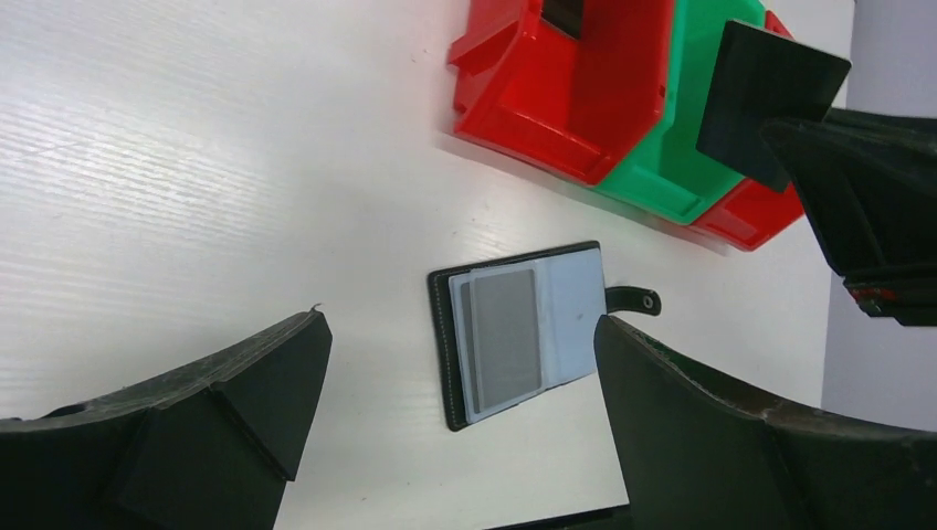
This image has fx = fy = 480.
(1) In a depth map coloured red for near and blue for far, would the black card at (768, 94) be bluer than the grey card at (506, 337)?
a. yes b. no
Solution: b
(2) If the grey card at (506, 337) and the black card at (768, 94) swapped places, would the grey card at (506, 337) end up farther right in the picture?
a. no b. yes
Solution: b
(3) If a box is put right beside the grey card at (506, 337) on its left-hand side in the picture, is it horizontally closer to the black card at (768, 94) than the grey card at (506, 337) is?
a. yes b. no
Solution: b
